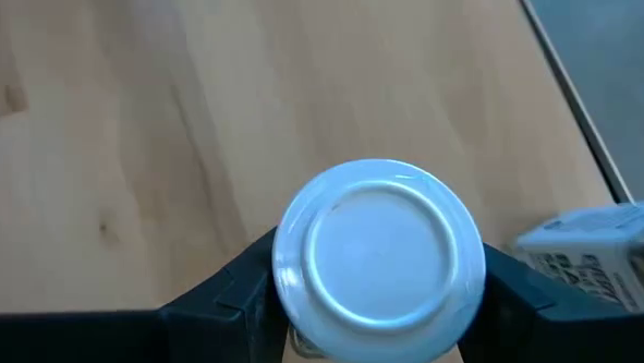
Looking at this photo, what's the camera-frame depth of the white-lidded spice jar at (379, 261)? 7.2 cm
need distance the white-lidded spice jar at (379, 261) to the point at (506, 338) 2.8 cm
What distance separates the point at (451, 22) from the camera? 20.3 cm
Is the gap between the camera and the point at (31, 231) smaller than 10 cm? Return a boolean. False
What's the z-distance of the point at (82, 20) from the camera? 24.2 cm
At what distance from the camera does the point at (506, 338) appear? 6.6 cm
